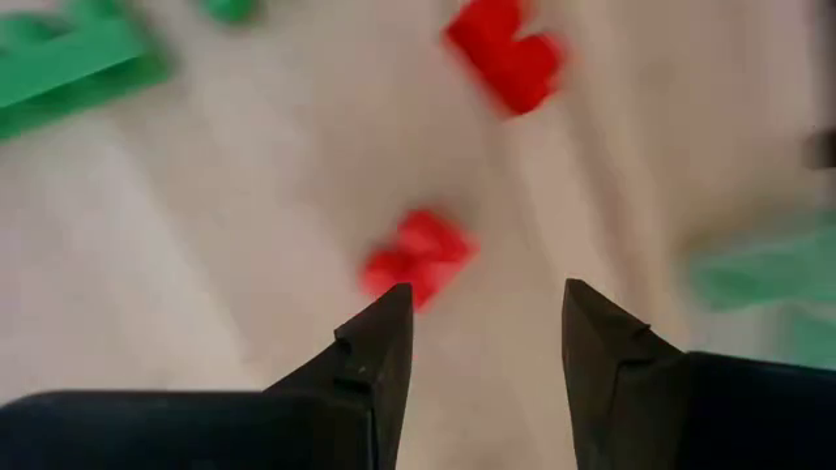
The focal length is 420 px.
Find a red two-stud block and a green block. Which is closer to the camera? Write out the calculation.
Red two-stud block: at (431, 250), depth ~ 25.4 cm
Green block: at (82, 58), depth ~ 18.6 cm
Depths: 18.6 < 25.4
Closer: green block
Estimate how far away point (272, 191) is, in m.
0.243
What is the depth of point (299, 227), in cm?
25.0
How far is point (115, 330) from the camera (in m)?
0.244
